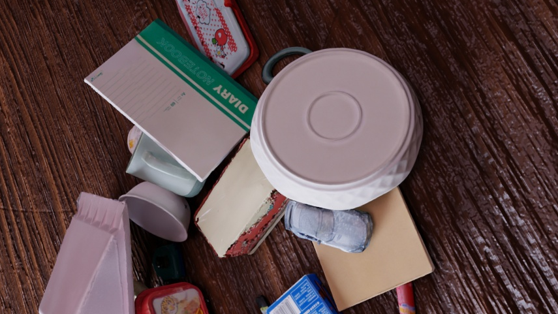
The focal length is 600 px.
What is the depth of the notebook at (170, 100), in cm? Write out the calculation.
Edge pixels: (120, 49), (234, 147)
True size ≈ 20.7 cm
Size in the image = √((234 − 120)² + (147 − 49)²) = 150 px
Distance from the camera = focal length × true size / size in the image = 600 × 20.7 / 150 = 82.8 cm
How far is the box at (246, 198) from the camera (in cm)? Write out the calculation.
Edge pixels: (247, 138), (219, 257)
True size ≈ 16.5 cm
Size in the image = √((247 − 219)² + (257 − 138)²) = 122 px
Distance from the camera = focal length × true size / size in the image = 600 × 16.5 / 122 = 81.1 cm
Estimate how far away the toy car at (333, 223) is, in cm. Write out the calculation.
Edge pixels: (283, 220), (372, 234)
True size ≈ 11.2 cm
Size in the image = √((372 − 283)² + (234 − 220)²) = 90 px
Distance from the camera = focal length × true size / size in the image = 600 × 11.2 / 90 = 74.7 cm
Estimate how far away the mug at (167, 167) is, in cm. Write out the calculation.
Edge pixels: (131, 148), (204, 184)
True size ≈ 11.4 cm
Size in the image = √((204 − 131)² + (184 − 148)²) = 81 px
Distance from the camera = focal length × true size / size in the image = 600 × 11.4 / 81 = 84.4 cm
